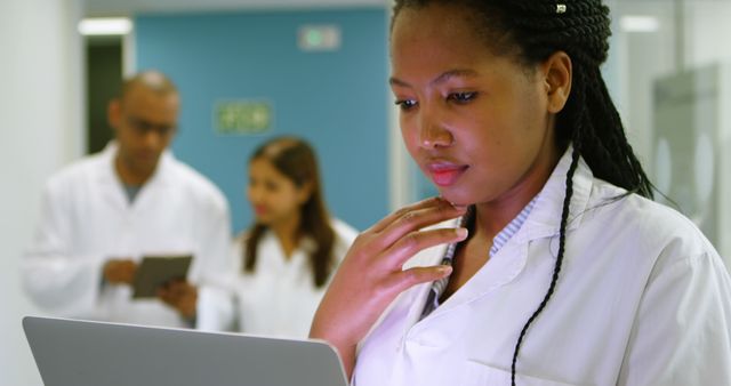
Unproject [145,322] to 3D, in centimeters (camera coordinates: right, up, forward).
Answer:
(-67, -40, 246)

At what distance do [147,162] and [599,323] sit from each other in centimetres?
202

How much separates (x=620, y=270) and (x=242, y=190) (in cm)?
363

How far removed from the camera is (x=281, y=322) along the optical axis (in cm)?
247

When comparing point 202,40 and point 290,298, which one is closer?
point 290,298

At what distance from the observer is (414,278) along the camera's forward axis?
37.0 inches

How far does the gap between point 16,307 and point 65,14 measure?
1.22 m

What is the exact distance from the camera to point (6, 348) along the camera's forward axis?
2664 mm

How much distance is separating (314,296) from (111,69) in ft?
13.3

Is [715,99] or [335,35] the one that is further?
[335,35]

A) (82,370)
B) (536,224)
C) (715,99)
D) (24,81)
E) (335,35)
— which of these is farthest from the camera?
(335,35)

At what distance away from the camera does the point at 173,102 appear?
2574 millimetres

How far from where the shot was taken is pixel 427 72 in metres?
0.89

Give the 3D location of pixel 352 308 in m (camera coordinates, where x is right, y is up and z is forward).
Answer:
(-0.02, -0.14, 1.00)

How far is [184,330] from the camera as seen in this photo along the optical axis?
70 centimetres

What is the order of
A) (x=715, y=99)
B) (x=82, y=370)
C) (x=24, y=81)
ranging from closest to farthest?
(x=82, y=370) < (x=715, y=99) < (x=24, y=81)

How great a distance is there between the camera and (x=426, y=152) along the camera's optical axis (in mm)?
911

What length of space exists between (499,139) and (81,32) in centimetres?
296

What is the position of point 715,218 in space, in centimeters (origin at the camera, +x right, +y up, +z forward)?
(102, -7, 234)

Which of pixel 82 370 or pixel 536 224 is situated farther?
pixel 536 224

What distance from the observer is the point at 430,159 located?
0.92 meters

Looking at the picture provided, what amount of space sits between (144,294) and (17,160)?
0.92 meters

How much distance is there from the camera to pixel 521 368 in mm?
859
